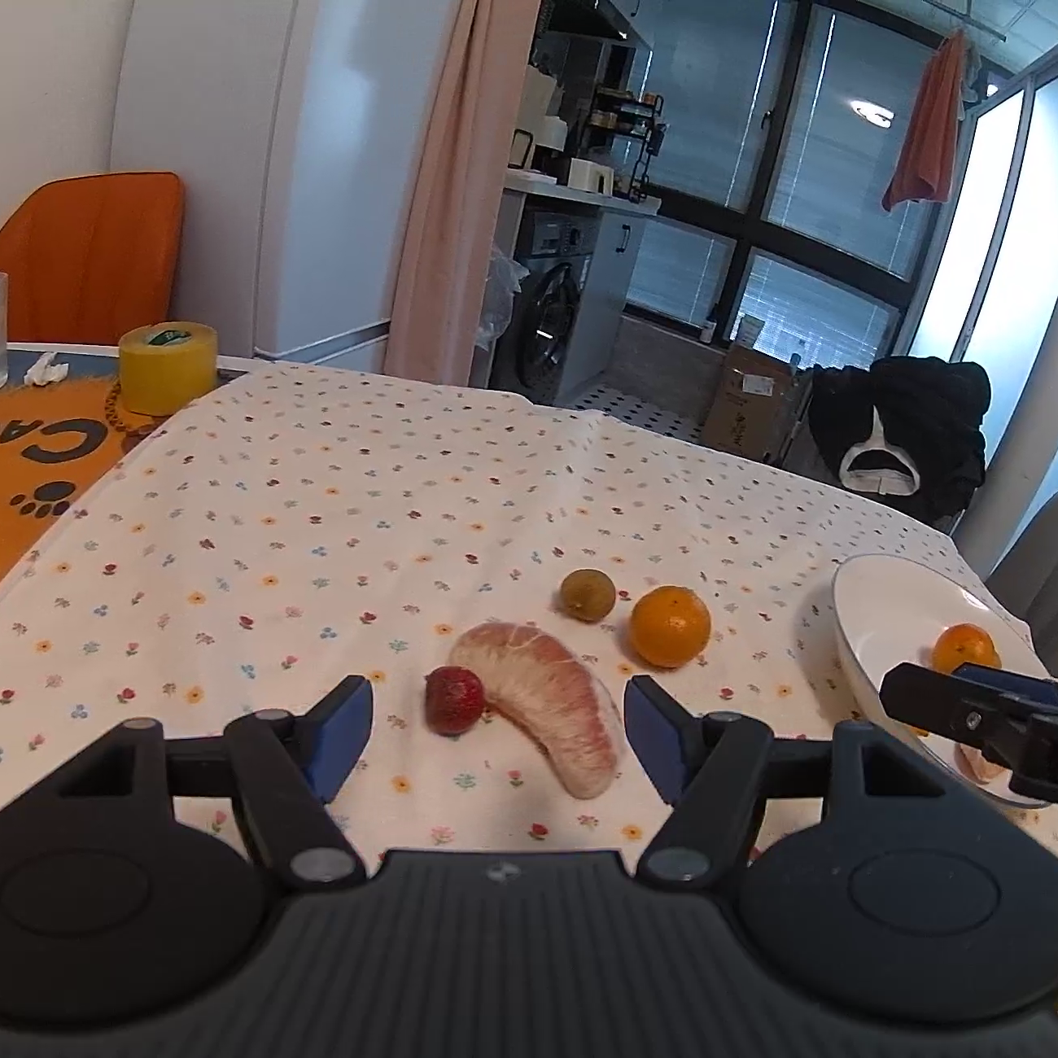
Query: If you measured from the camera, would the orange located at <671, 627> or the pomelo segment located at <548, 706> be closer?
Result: The pomelo segment
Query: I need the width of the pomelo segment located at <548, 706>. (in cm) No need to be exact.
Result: 4 centimeters
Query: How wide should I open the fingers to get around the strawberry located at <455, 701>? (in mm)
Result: 24 millimeters
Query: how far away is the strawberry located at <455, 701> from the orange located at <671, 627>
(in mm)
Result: 110 millimeters
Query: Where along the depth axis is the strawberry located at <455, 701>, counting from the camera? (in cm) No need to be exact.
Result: 22 centimeters
